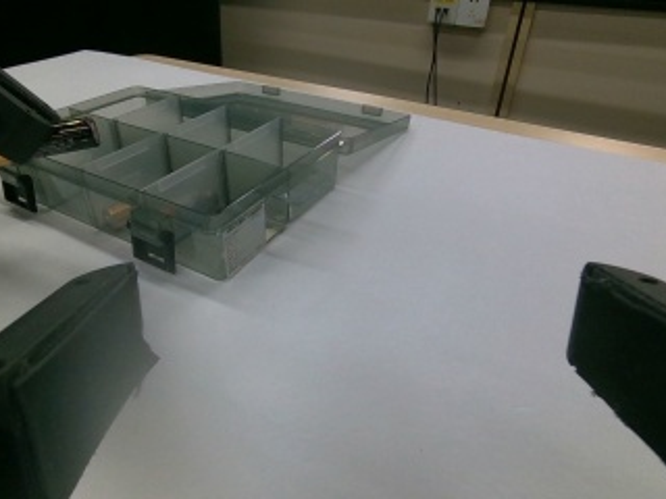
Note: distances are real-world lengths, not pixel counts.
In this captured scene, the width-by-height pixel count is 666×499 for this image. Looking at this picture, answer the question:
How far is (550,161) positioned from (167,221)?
0.992 ft

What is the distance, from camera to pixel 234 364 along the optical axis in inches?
7.40

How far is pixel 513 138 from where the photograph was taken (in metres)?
0.41

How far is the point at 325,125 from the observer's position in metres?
0.30

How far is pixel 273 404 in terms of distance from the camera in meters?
0.17

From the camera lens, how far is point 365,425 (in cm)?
16.8

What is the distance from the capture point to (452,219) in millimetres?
290

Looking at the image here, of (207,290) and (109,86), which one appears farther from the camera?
(109,86)

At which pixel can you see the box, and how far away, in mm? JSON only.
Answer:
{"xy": [211, 221], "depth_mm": 208}

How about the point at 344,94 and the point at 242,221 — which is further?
the point at 344,94

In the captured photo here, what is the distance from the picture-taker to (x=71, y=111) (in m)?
0.32

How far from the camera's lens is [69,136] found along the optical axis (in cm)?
20.0

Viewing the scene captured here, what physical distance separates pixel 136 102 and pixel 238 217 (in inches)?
8.32

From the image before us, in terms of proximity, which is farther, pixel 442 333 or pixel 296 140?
pixel 296 140

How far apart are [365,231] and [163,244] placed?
4.57 inches

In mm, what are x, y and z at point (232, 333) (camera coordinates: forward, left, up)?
(202, 46, -38)

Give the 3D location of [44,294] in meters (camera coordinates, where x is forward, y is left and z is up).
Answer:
(0.217, 0.143, -0.022)

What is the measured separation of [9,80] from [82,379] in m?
0.19
